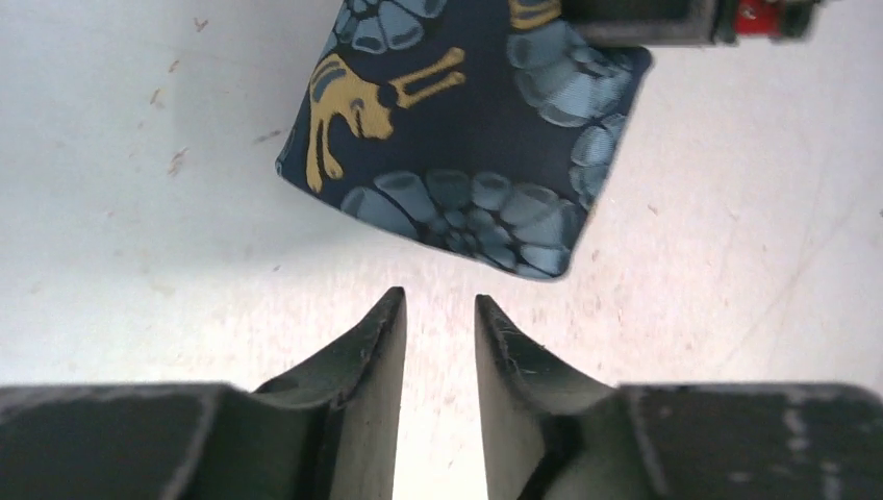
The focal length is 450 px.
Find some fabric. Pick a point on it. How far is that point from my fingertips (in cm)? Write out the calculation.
Where the fingertips would meet: at (437, 304), depth ≈ 14.9 cm
Fabric: at (455, 135), depth ≈ 10.9 cm
Ahead = object depth - fingertip depth = 10.9 - 14.9 = -4.0 cm
Right of the fingertips ≈ 0.5 cm
Down from the fingertips ≈ -4.6 cm
Distance = √(ahead² + right² + down²) = √((-4.0)² + 0.5² + (-4.6)²) = 6.1 cm
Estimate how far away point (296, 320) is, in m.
0.174
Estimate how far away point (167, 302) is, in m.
0.156
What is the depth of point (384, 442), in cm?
9.2
